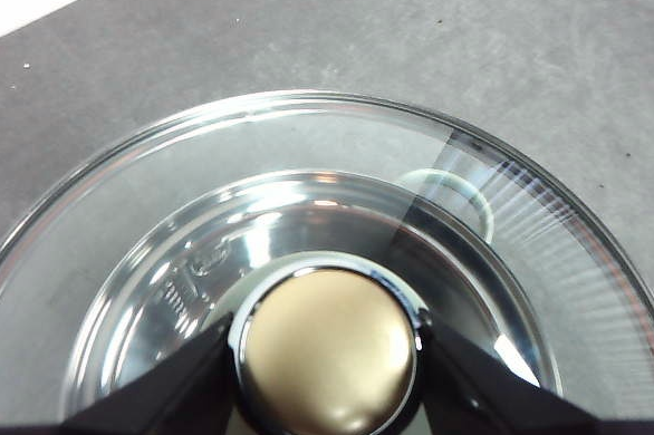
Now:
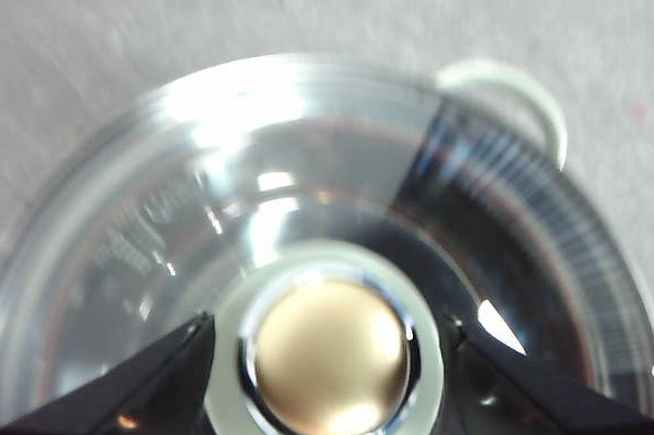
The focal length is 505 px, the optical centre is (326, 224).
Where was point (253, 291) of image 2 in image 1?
moved
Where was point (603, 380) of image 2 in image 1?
hidden
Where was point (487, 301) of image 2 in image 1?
hidden
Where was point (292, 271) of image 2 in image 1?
moved
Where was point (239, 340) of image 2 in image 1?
moved
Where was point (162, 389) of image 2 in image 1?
on the gripper
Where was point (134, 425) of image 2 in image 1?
on the gripper
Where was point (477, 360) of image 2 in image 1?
on the gripper
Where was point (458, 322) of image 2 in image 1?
on the gripper
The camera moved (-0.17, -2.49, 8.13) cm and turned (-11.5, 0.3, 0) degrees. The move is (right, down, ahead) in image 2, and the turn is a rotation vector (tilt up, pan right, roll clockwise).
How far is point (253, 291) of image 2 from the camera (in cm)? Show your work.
In image 1: it moved, so can't triangulate
Estimated depth ≈ 12.9 cm
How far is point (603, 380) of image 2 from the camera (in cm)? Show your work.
In image 1: hidden, so can't triangulate
Estimated depth ≈ 19.8 cm
